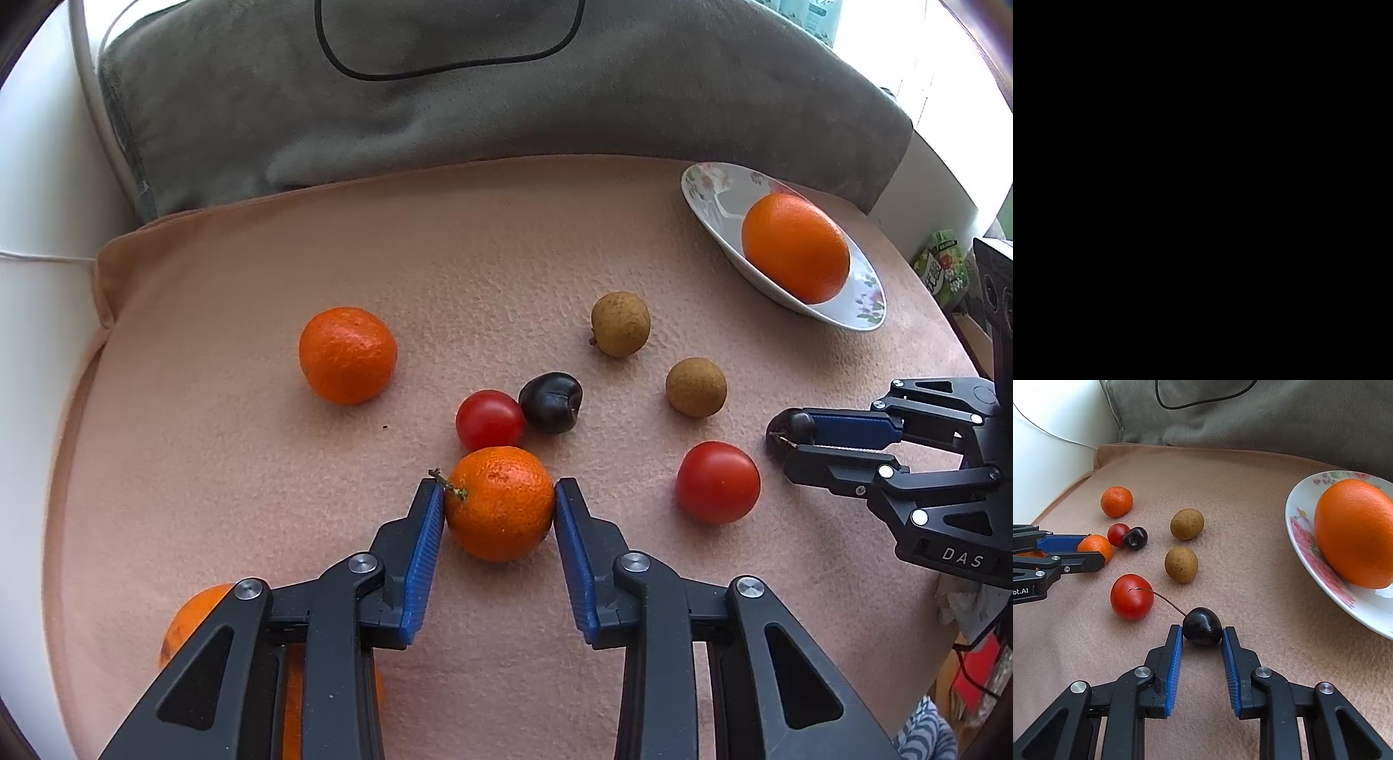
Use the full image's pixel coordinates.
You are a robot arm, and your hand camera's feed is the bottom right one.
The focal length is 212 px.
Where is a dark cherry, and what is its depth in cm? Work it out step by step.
Pixel: (1202, 625)
Edge pixels: (1196, 644), (1210, 609)
Apparent size = sqrt((1210 - 1196)^2 + (644 - 609)^2) = 38 px
Physical size: about 2.1 cm
Depth = focal length * physical size / apparent size = 212 * 2.1 / 38 = 11.7 cm
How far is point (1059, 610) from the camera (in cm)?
16.9
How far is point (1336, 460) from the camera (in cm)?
17.5
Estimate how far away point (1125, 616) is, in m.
0.135
